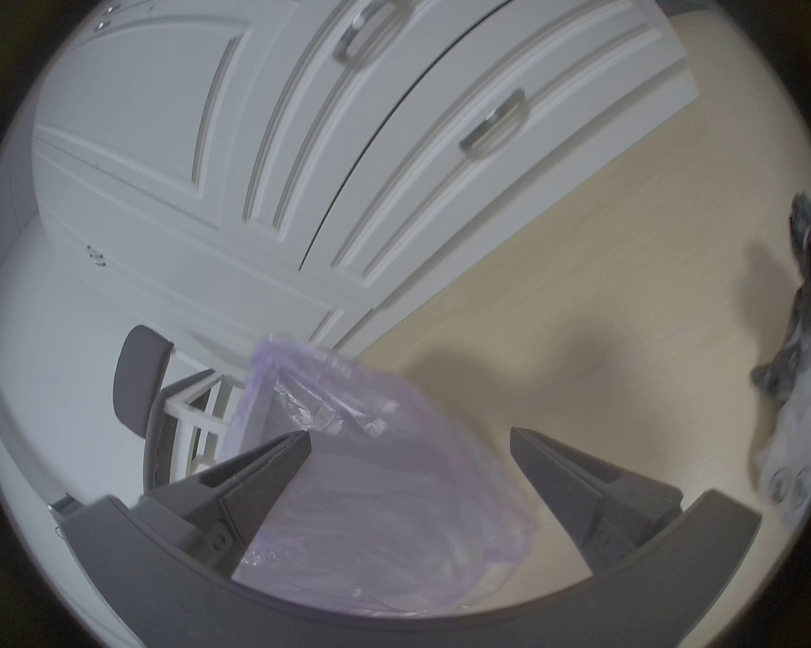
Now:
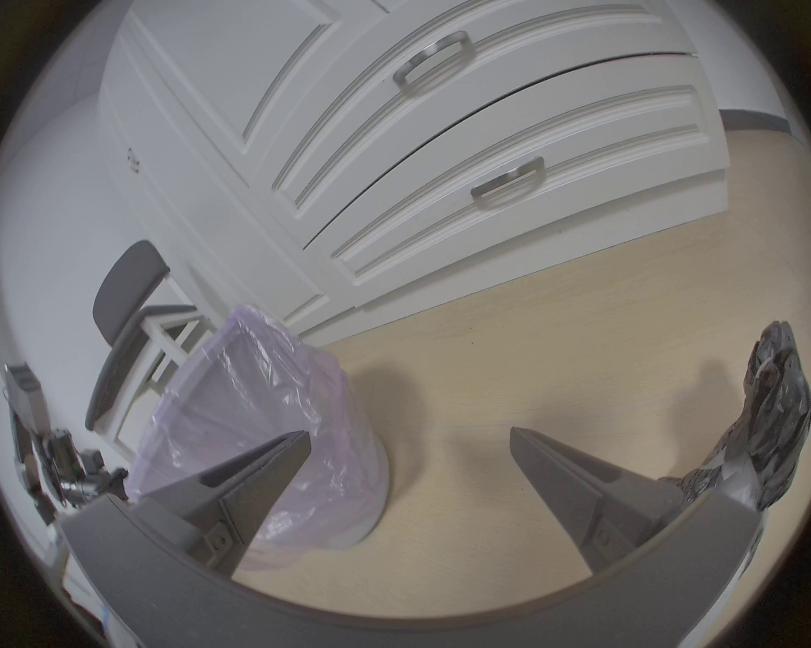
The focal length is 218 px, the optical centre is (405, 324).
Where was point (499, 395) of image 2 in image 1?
[568, 344]
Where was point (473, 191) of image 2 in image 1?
[461, 144]
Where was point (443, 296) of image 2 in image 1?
[461, 265]
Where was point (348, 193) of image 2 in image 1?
[327, 193]
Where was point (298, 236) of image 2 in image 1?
[289, 258]
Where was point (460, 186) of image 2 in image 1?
[446, 143]
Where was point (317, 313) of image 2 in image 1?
[336, 329]
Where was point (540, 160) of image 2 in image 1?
[519, 91]
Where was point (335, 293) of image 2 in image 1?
[348, 302]
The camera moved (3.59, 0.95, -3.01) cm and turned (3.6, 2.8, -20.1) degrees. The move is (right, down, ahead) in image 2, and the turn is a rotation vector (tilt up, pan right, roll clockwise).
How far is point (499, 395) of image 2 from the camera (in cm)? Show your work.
Same point in image 1: (568, 344)
Lens distortion: too large to triangulate
Estimated depth ≈ 24.0 cm
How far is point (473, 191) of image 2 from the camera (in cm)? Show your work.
Same point in image 1: (461, 144)
Lens distortion: too large to triangulate
Estimated depth ≈ 26.9 cm
